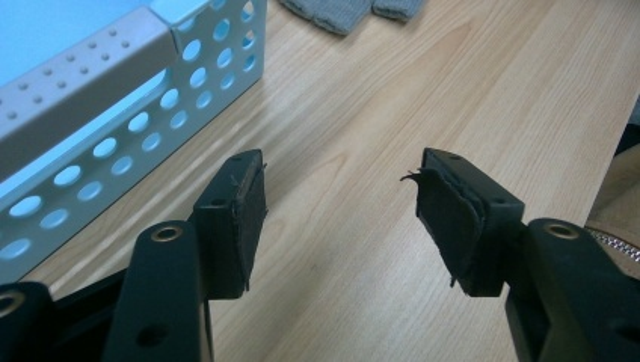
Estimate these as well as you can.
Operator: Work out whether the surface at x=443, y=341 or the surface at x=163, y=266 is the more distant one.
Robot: The surface at x=443, y=341
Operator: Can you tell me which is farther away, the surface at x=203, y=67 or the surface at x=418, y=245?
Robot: The surface at x=418, y=245
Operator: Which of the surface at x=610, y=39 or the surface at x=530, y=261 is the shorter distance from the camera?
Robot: The surface at x=530, y=261
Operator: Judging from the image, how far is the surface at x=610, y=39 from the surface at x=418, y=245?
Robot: 23.1 cm
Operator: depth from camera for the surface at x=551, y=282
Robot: 5.9 cm
